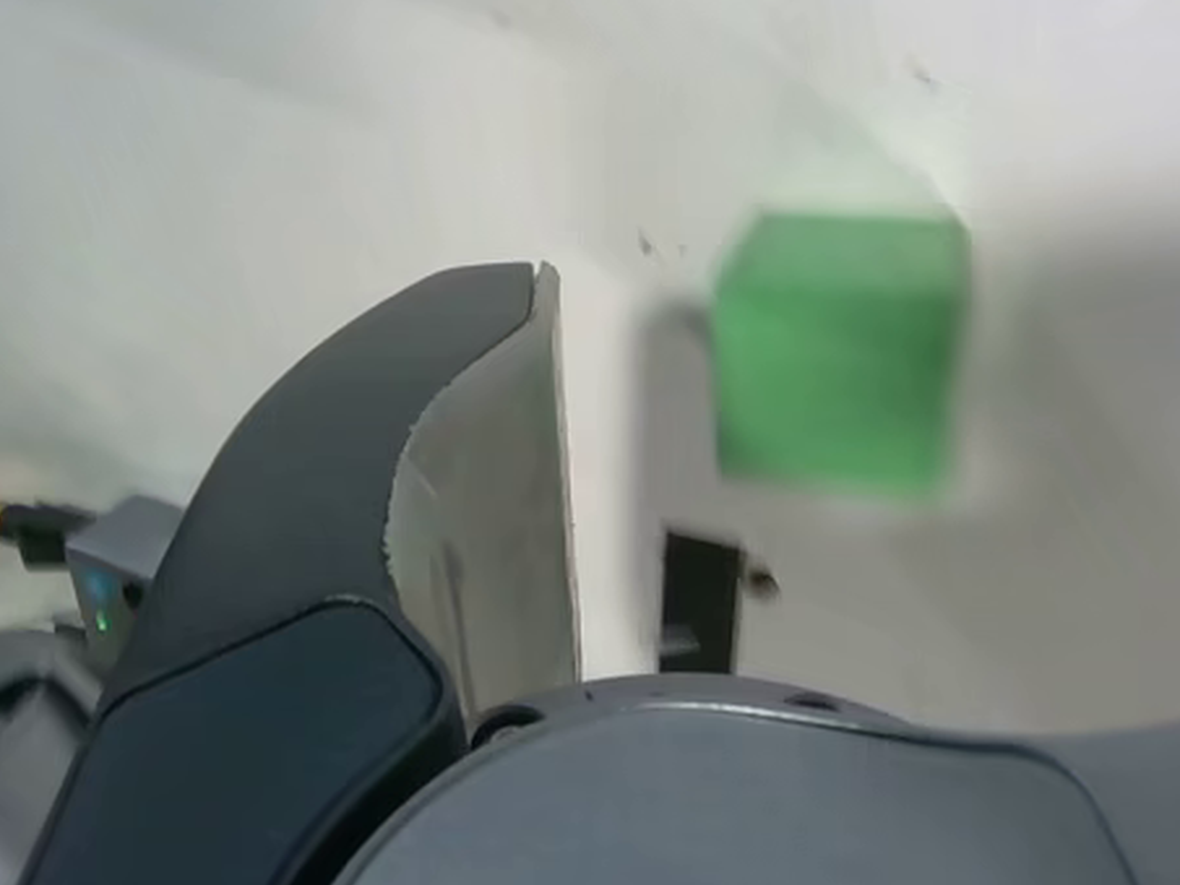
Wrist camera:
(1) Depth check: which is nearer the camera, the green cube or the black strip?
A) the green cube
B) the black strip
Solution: A
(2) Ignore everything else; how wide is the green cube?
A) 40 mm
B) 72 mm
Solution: A
